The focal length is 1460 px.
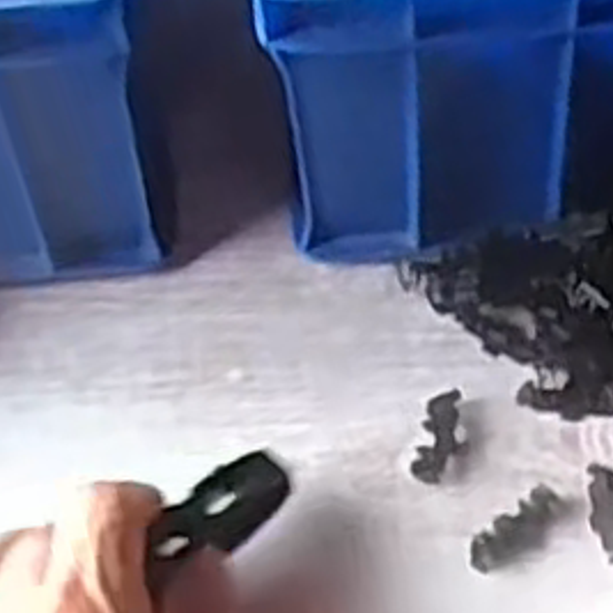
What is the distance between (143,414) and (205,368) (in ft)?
0.092

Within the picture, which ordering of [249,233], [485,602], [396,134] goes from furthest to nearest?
[249,233]
[396,134]
[485,602]

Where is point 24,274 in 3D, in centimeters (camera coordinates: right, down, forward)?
(-9.9, -1.1, 52.8)

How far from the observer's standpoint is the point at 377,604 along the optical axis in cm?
44.3

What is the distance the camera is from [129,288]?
53.5 centimetres

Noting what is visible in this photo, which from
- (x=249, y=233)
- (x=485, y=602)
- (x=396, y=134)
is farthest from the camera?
(x=249, y=233)

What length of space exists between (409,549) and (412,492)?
0.85 inches

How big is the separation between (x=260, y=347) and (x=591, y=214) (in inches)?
4.92

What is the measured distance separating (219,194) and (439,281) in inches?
3.79

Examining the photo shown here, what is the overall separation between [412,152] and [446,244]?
4.2cm

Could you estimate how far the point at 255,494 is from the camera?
1.461 ft

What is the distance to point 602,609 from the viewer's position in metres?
0.435

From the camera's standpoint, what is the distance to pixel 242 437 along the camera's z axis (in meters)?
0.490

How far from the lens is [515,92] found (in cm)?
47.4

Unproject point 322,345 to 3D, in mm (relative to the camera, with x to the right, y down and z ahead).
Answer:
(6, 14, 514)

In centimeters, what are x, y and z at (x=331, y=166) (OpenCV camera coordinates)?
(0.9, -4.8, 50.7)

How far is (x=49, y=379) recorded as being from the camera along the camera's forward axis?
0.510 meters

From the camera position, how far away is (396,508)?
0.465m

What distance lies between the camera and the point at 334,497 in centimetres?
47.0

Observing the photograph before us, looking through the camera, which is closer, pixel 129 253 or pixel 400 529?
pixel 400 529

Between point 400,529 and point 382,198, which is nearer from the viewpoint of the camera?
point 400,529

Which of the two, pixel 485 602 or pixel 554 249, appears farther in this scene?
pixel 554 249

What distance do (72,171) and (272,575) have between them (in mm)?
150
